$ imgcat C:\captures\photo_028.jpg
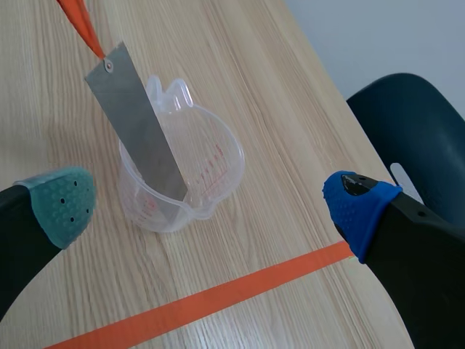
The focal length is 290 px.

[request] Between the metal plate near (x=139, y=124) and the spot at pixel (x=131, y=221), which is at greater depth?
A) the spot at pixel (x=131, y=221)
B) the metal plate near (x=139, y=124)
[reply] A)
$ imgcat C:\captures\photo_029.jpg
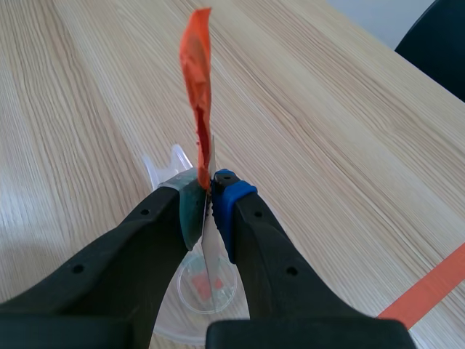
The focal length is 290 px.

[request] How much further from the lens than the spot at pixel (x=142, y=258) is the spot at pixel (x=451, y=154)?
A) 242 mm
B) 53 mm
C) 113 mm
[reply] A)
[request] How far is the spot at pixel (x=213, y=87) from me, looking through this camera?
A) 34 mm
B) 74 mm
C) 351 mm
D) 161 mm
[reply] C)
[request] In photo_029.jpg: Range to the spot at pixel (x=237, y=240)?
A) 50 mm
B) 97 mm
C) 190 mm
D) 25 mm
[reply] B)
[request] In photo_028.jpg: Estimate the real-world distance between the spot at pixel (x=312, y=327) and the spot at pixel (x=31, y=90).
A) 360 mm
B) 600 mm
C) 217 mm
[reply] A)
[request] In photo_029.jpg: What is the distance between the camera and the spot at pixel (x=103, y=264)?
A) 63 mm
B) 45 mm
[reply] A)
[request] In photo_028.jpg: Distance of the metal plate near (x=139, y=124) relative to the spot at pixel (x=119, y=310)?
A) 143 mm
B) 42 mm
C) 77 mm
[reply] A)
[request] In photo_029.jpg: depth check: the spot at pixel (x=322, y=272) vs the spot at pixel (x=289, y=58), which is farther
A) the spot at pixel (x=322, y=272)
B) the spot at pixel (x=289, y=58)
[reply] B)
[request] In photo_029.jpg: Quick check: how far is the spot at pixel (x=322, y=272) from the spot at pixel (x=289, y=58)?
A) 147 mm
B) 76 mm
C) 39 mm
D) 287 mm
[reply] D)
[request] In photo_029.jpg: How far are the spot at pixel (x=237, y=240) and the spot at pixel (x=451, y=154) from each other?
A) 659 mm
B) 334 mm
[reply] B)
